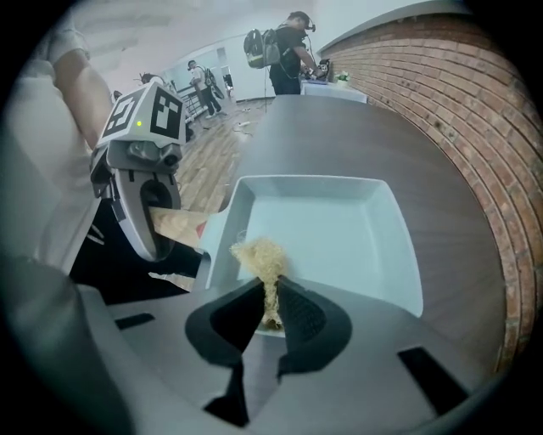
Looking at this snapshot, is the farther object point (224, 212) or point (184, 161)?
point (184, 161)

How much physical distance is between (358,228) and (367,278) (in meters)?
0.062

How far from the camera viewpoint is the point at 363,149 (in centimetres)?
24.0

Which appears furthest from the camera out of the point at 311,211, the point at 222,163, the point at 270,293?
the point at 222,163

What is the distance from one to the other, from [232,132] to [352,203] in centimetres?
241.8

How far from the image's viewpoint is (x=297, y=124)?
1.057ft

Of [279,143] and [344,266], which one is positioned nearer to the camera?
[344,266]

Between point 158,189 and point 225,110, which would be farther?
point 225,110

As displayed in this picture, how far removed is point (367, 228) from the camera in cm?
14.6

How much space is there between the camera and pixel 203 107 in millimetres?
2899

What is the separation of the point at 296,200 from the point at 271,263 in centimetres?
10.3

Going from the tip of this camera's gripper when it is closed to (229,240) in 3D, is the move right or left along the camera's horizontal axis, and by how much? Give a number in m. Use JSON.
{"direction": "left", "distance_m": 0.038}

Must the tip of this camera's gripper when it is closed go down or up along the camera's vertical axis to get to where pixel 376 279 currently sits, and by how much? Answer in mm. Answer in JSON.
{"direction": "down", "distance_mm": 20}

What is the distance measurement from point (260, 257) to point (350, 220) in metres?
0.128

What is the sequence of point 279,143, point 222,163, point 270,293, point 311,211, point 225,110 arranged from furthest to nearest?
1. point 225,110
2. point 222,163
3. point 279,143
4. point 311,211
5. point 270,293

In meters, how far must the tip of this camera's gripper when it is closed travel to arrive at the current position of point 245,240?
0.062

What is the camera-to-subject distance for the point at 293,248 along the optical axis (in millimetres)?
146

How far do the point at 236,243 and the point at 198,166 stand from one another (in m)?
1.808

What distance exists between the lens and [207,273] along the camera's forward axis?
14.3 cm

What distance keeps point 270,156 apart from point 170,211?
0.649 ft

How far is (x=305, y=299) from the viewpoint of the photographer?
69 mm

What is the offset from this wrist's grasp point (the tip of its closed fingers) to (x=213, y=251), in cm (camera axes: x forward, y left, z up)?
(1.2, 5.0, 1.7)

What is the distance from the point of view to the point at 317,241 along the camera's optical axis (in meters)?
0.147

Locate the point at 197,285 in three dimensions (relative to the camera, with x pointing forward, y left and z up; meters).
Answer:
(0.136, 0.092, -0.088)

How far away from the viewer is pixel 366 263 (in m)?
0.124

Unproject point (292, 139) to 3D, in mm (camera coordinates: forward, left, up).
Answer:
(274, -51, 176)

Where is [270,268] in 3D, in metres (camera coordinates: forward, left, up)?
(0.104, 0.000, -0.045)
